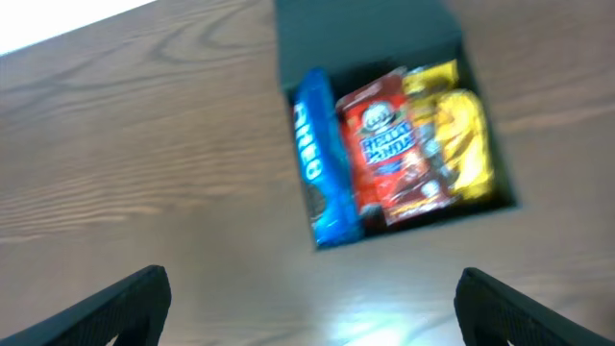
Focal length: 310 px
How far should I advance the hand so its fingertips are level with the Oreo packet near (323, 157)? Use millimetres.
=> 214 mm
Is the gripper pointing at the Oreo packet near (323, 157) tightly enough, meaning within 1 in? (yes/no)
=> no
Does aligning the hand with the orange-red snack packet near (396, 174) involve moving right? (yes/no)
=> yes
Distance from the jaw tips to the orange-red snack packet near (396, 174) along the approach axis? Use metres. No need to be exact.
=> 0.21 m
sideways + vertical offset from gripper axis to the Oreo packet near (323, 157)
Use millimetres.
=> 13 mm right, 49 mm down
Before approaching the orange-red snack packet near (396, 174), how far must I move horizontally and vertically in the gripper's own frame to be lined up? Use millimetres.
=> 86 mm right, 65 mm down
